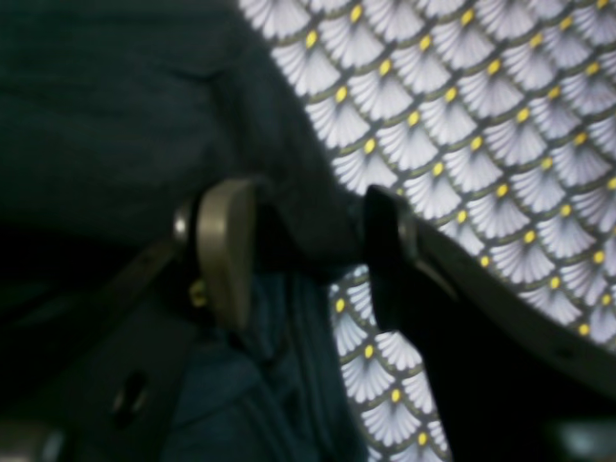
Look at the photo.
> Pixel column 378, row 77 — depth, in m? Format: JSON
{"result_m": 0.167}
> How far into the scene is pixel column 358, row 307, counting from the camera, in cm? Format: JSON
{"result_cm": 17.2}
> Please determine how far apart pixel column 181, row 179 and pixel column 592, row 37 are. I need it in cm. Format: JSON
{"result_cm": 22.4}
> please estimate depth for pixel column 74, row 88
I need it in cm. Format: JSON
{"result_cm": 13.7}
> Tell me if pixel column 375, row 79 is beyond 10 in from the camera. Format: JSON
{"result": false}
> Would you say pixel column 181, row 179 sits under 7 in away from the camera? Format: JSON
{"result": true}
